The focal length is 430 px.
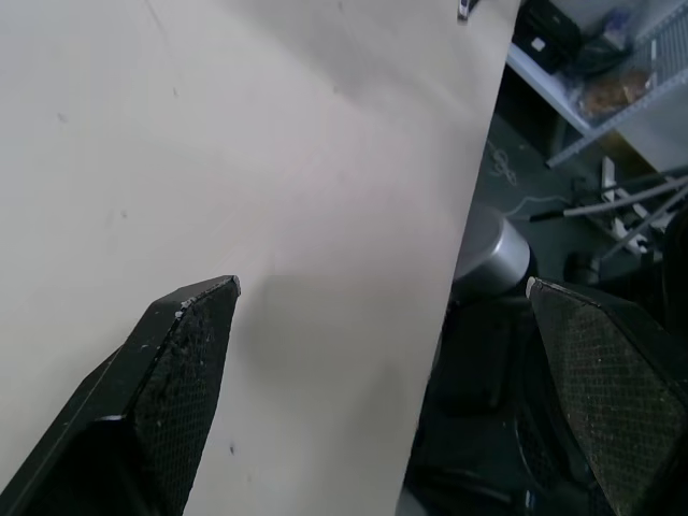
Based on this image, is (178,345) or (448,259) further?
(448,259)

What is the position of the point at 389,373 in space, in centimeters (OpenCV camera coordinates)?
(1.4, 3.5, 13.1)

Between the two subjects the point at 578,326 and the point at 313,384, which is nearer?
the point at 578,326

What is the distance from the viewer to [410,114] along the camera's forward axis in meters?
0.184

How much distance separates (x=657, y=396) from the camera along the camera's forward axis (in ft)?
0.196

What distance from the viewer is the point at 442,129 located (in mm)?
192

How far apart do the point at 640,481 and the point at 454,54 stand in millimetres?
214

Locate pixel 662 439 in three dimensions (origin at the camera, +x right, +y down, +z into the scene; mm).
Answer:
(45, 25, 59)

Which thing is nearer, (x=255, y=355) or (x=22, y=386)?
(x=22, y=386)

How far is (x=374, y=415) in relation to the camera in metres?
0.123

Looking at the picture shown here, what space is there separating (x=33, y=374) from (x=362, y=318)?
85 millimetres

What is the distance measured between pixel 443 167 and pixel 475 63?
86 mm

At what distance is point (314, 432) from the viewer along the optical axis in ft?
0.369

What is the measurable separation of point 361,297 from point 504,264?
257mm

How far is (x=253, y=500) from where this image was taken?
3.86 inches

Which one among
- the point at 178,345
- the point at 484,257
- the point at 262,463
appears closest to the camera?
the point at 178,345

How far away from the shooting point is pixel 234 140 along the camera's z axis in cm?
13.6

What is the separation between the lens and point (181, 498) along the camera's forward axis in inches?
2.71

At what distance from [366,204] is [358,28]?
9.3cm

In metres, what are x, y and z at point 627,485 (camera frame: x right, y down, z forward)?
(0.044, 0.035, 0.065)

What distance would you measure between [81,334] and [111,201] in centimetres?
3.5

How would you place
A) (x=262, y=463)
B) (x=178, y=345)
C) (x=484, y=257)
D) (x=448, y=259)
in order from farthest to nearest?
1. (x=484, y=257)
2. (x=448, y=259)
3. (x=262, y=463)
4. (x=178, y=345)

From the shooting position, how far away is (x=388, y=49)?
0.640ft
